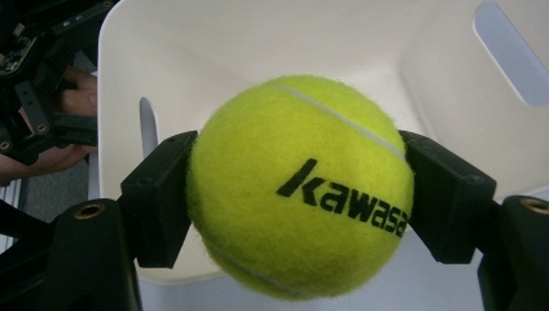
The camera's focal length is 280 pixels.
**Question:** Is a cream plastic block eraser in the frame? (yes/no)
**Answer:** no

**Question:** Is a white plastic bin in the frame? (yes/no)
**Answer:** yes

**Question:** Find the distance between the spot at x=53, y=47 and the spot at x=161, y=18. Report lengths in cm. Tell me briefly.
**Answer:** The Euclidean distance from the spot at x=53, y=47 to the spot at x=161, y=18 measures 8.5 cm.

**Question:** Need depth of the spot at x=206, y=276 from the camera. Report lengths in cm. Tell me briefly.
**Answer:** The spot at x=206, y=276 lies at roughly 11.7 cm from the camera.

